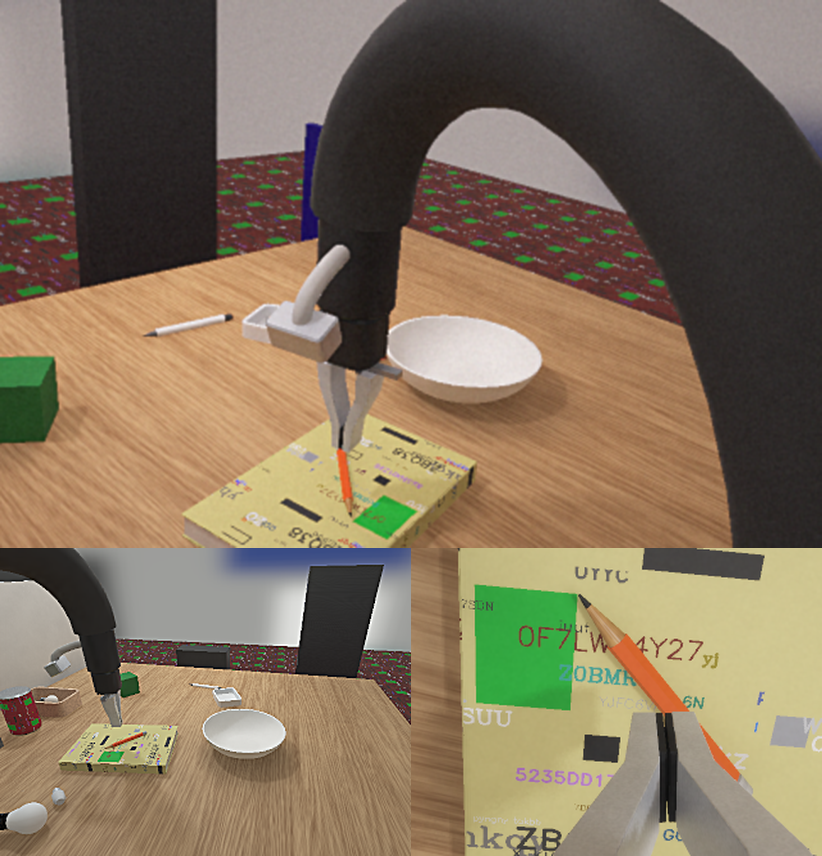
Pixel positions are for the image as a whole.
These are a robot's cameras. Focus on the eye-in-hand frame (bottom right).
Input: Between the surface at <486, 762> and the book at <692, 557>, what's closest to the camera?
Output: book at <692, 557>
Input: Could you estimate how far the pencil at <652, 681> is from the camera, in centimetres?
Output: 19
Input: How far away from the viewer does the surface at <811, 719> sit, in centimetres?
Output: 20
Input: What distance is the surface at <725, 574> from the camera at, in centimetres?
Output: 18
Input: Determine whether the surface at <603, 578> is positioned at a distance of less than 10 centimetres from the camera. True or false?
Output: False
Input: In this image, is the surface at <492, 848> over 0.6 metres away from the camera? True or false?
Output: False
